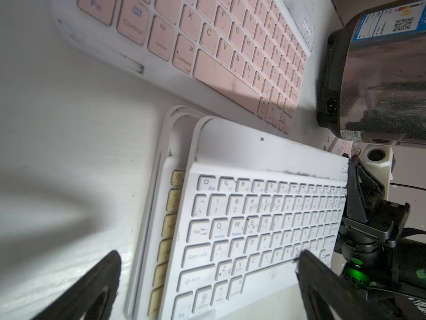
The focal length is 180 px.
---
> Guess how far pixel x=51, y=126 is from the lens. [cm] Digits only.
7.6
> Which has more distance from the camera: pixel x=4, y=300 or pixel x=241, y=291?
pixel x=241, y=291
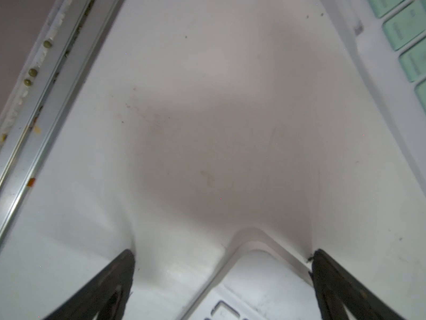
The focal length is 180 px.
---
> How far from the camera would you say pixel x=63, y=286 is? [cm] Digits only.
10.6
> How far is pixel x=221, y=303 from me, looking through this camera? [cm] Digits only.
10.2
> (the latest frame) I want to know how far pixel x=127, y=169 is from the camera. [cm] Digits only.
10.0
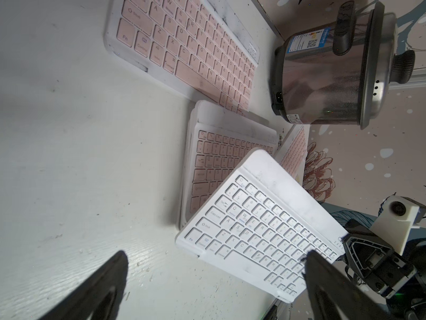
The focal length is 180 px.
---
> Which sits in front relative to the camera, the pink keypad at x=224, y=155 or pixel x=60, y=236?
pixel x=60, y=236
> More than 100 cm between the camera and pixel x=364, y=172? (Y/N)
N
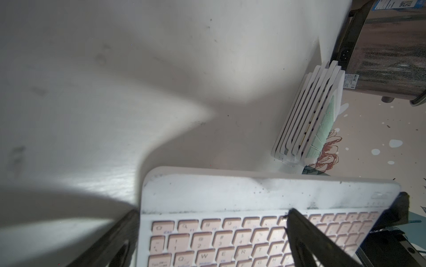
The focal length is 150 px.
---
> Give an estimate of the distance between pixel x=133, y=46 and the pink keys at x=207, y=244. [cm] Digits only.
12.1
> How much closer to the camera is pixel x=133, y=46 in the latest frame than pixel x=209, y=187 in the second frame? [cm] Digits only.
3.5
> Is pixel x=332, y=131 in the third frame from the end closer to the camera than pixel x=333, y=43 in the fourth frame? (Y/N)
Y
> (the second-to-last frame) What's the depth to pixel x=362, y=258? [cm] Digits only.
27.9
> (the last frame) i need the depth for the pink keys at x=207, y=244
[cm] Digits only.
10.6
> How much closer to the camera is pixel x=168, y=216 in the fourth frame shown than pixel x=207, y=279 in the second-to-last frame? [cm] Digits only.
22.0
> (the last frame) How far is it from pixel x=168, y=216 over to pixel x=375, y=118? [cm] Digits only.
86.8
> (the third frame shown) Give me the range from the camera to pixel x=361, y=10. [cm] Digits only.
28.8
